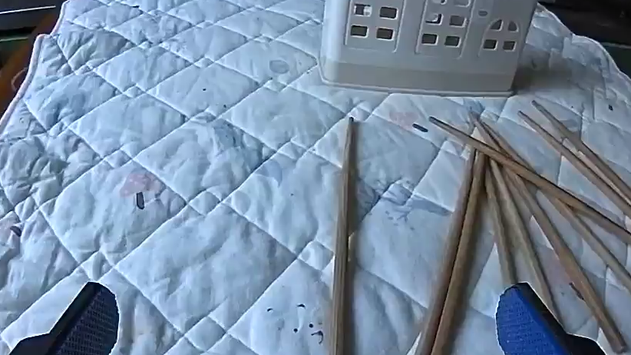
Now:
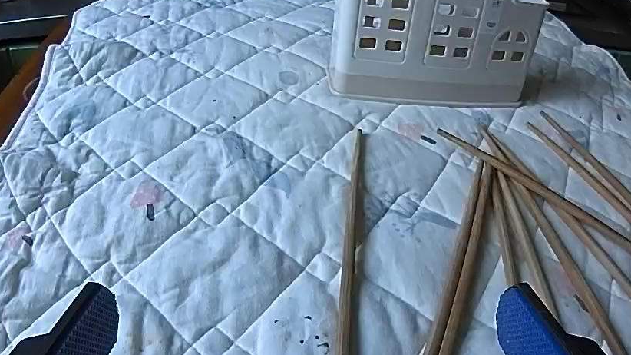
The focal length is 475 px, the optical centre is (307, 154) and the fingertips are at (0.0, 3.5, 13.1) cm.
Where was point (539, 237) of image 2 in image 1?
[533, 225]
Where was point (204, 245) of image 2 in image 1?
[195, 234]
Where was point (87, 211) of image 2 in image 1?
[76, 201]
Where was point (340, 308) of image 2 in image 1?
[334, 296]
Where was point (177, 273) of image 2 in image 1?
[168, 262]
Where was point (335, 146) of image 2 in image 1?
[327, 134]
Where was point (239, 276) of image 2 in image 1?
[231, 264]
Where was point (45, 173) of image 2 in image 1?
[33, 162]
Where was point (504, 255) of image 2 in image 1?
[499, 243]
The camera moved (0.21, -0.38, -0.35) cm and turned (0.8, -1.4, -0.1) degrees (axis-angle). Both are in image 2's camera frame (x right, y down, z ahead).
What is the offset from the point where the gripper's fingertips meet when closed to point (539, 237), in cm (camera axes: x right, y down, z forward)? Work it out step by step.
Same point in image 1: (533, 225)
Lens distortion: too large to triangulate
Depth ≈ 28.9 cm
Right of the camera ≈ 15.6 cm
Down from the camera ≈ 5.5 cm
Offset = (right, down, depth) - fingertips = (15.6, 5.5, 28.9) - (0.0, 3.5, 13.1) = (15.6, 2.0, 15.8) cm
Between the fingers? no
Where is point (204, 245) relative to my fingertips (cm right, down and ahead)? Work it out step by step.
Same point in image 1: (195, 234)
Lens distortion: small
Corrected for the turn = (195, 234) rotated by (-0.8, 1.4, 0.1) degrees = (207, 240)
Shift in y = 240 - 245 = -5 px, too small to triangulate
Depth ≈ 26.8 cm
Right of the camera ≈ -6.0 cm
Down from the camera ≈ 5.3 cm
Offset = (right, down, depth) - fingertips = (-6.0, 5.3, 26.8) - (0.0, 3.5, 13.1) = (-6.0, 1.8, 13.7) cm
Between the fingers? no
